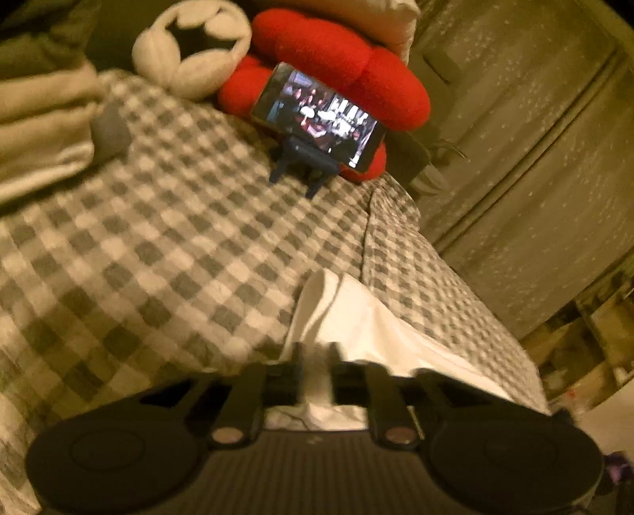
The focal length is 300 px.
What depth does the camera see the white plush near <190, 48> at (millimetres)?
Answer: 303 millimeters
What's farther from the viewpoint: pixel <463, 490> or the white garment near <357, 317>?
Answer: the white garment near <357, 317>
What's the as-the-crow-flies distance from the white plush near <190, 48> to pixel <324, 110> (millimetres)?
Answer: 236 millimeters
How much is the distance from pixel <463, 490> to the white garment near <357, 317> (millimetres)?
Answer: 158 millimeters
